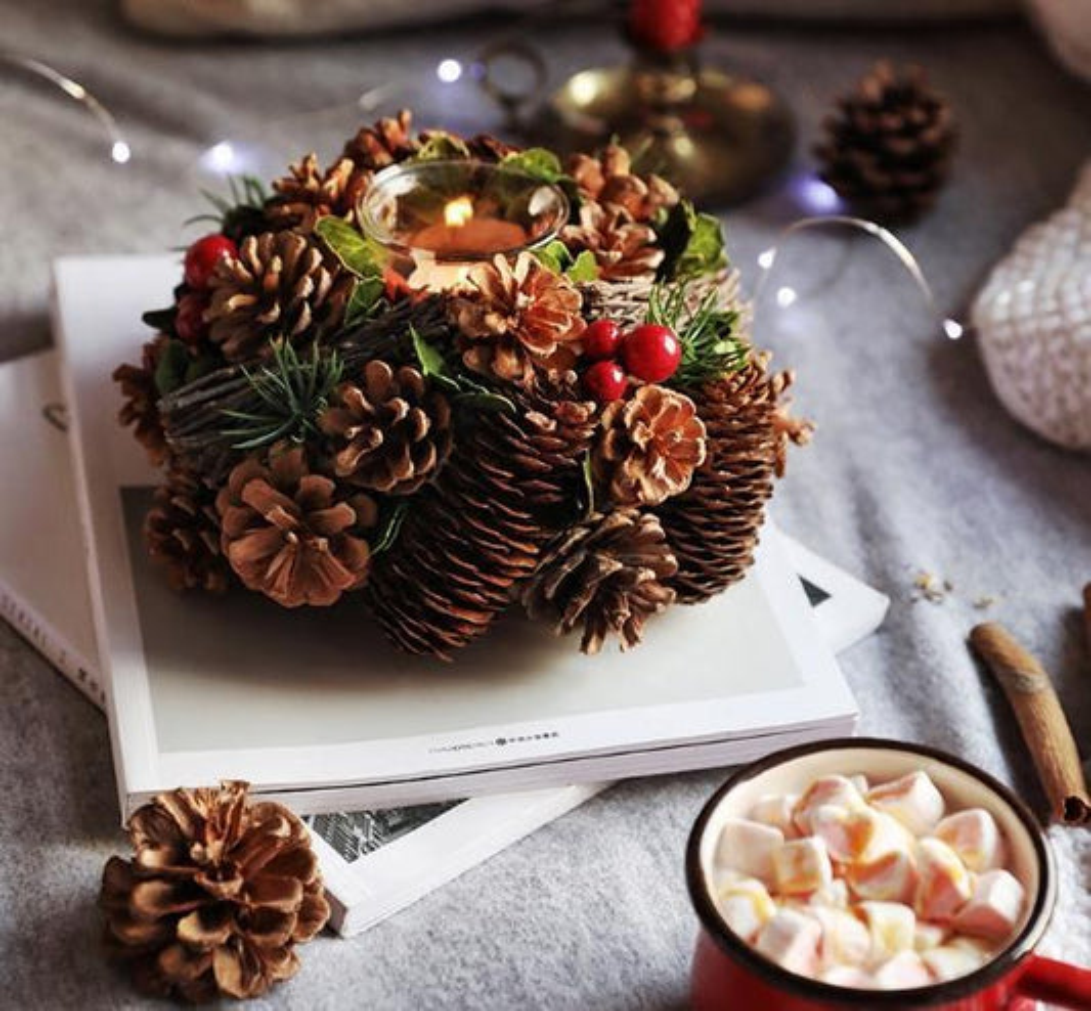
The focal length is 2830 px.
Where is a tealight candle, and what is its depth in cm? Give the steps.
Position in the image: (457, 217)
Endpoints: (363, 224), (568, 207)
Apparent size = √((568 − 363)² + (224 − 207)²) = 206 px
True size ≈ 5.7 cm
Distance from the camera = focal length × true size / apparent size = 2830 × 5.7 / 206 = 78.3 cm
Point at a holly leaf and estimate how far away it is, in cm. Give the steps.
Position in the image: (351, 246)
Endpoints: (318, 220), (381, 273)
Apparent size = √((381 − 318)² + (273 − 220)²) = 82 px
True size ≈ 2.2 cm
Distance from the camera = focal length × true size / apparent size = 2830 × 2.2 / 82 = 75.9 cm
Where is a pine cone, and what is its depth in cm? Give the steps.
Position in the image: (484, 520)
Endpoints: (398, 645), (574, 377)
Apparent size = √((574 − 398)² + (645 − 377)²) = 321 px
True size ≈ 8.3 cm
Distance from the camera = focal length × true size / apparent size = 2830 × 8.3 / 321 = 73.2 cm
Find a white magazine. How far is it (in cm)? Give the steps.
Position in the image: (375, 692)
Endpoints: (93, 563), (848, 729)
Apparent size = √((848 − 93)² + (729 − 563)²) = 773 px
True size ≈ 20.9 cm
Distance from the camera = focal length × true size / apparent size = 2830 × 20.9 / 773 = 76.5 cm
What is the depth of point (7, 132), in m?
1.04
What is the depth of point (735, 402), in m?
0.74
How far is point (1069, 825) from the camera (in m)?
0.76
